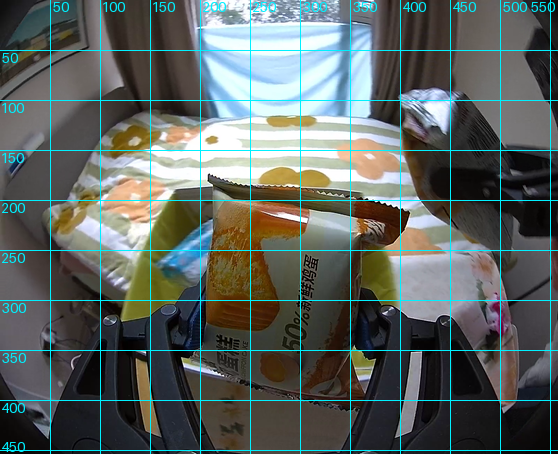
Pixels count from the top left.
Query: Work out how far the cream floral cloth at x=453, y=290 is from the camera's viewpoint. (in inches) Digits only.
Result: 11.6
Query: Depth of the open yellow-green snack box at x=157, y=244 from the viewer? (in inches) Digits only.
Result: 10.8
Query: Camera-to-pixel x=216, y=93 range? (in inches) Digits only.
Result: 48.3
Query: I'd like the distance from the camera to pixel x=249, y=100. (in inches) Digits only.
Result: 50.1
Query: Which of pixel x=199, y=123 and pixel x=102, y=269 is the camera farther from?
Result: pixel x=199, y=123
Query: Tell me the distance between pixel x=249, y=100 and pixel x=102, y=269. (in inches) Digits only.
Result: 50.2
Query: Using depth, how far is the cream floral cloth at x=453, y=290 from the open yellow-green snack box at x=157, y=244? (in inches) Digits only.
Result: 20.9
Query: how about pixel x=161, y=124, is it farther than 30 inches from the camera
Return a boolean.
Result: true
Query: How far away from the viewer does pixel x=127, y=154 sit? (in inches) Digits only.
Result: 34.3
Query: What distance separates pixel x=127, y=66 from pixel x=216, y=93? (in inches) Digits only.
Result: 26.5
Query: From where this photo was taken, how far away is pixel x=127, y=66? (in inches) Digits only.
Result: 32.7
